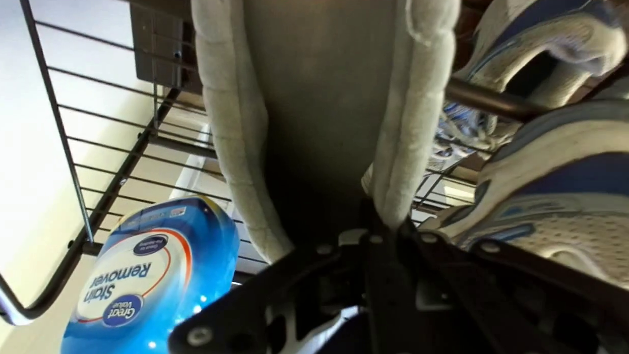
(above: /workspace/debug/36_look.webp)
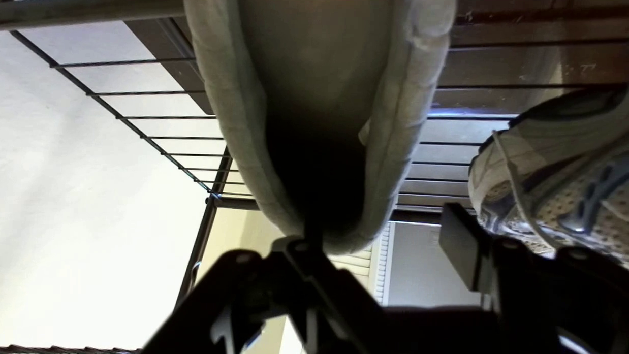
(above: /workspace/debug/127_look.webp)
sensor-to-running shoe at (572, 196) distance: 153 mm
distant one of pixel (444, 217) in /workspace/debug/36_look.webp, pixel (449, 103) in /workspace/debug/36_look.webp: pixel (449, 103) in /workspace/debug/36_look.webp
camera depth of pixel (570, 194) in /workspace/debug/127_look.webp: 155 mm
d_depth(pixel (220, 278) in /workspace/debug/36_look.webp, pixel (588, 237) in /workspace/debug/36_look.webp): 94 mm
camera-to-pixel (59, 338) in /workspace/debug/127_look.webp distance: 655 mm
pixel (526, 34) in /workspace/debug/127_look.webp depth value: 336 mm
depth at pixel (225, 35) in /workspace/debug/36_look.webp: 119 mm
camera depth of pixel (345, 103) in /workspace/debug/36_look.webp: 141 mm
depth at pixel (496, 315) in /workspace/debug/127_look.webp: 91 mm
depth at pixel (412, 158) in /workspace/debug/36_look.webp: 126 mm
